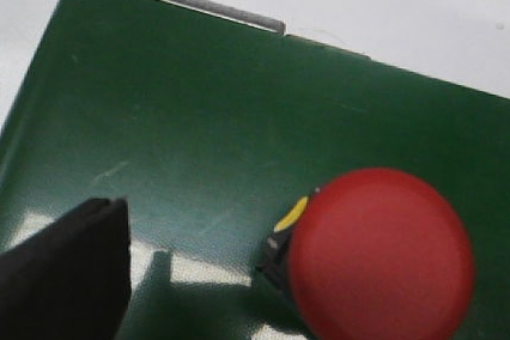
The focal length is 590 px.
the red button how wide
Answer in cm. Leave out the unit. -> 3.8
For this image, determine the depth of the red button. Answer in cm. Leave out the unit. -> 11.6
